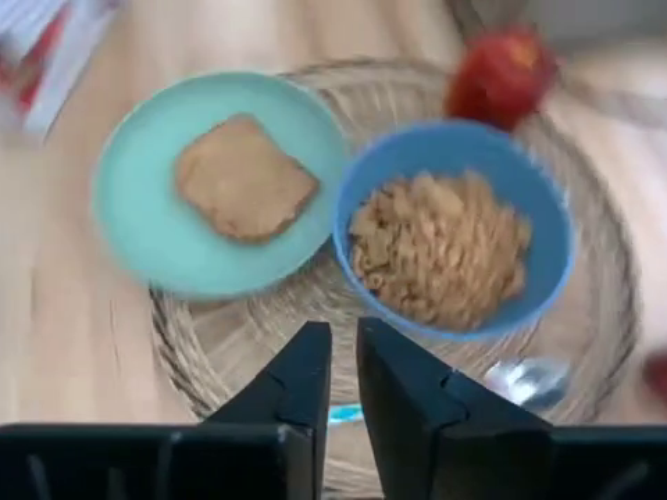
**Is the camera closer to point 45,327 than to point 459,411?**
no

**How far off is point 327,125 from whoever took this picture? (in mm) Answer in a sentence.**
Point 327,125 sits about 357 mm away.

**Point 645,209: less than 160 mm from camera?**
no

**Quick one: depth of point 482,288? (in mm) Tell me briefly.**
Looks like 299 mm.

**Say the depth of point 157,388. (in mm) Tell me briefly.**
About 312 mm from the camera.

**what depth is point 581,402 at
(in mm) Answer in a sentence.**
That's 318 mm.

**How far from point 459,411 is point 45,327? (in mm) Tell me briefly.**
About 354 mm.

